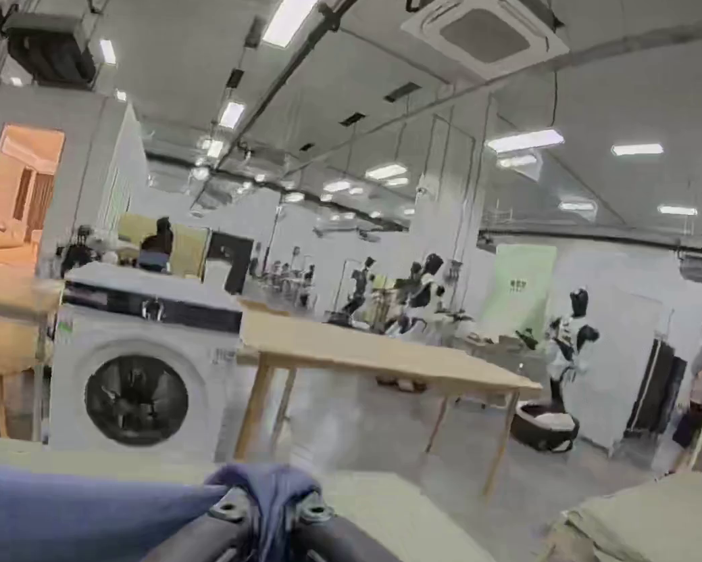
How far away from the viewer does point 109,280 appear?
3.434 feet

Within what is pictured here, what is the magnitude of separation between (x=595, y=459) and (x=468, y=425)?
157.2 cm

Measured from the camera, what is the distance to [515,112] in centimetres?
694.5

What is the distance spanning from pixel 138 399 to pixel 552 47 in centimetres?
361.3

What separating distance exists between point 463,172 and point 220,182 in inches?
195.22

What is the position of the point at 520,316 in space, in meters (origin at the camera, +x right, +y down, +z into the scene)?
(2.171, 0.403, 4.644)

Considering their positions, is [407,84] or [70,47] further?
[407,84]

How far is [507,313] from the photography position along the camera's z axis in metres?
4.894

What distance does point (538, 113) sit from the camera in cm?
657.7

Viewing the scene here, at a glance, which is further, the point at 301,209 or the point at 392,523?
the point at 301,209

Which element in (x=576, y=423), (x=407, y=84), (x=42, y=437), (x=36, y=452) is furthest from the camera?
(x=407, y=84)

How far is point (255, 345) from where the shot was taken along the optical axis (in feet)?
4.003

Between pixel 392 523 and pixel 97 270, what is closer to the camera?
pixel 392 523

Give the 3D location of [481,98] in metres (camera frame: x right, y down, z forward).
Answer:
(2.642, -3.518, 6.821)

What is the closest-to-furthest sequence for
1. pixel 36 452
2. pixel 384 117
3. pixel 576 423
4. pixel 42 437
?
pixel 36 452, pixel 42 437, pixel 576 423, pixel 384 117

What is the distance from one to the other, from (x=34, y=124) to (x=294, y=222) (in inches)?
212.23

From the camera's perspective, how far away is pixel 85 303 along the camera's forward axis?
0.936 meters

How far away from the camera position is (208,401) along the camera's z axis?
3.763 ft

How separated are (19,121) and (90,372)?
230.76 inches

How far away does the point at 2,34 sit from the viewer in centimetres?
309.8

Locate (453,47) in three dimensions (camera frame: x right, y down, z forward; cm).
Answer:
(98.8, -204.6, 298.4)

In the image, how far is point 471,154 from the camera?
6.823m

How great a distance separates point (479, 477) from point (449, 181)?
5345mm
